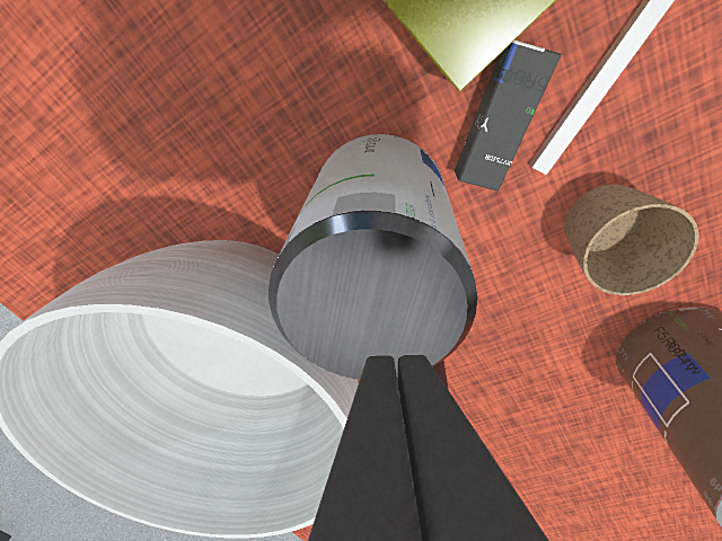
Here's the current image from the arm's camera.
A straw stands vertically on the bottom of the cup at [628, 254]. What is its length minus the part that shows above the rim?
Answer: Approx. 0.038 m
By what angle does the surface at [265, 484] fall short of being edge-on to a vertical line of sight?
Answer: Approx. 8°
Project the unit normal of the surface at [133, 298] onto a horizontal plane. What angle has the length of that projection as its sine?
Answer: Approx. 89°
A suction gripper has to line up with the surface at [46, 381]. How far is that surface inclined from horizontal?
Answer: Approx. 84°
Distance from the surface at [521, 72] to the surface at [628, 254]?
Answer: Approx. 0.124 m
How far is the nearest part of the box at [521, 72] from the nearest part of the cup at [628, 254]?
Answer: Approx. 0.047 m
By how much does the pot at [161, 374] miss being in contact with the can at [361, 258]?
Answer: Approx. 0.010 m
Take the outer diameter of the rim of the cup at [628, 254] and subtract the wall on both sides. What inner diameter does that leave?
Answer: Approx. 0.048 m
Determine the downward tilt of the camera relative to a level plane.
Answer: Approx. 58°
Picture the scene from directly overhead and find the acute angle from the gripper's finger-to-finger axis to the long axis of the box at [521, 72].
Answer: Approx. 76°
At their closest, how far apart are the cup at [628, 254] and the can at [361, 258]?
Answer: Approx. 0.067 m
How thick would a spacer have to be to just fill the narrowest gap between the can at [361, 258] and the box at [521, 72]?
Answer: Approx. 0.007 m
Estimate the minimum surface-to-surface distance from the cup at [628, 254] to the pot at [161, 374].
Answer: Approx. 0.131 m
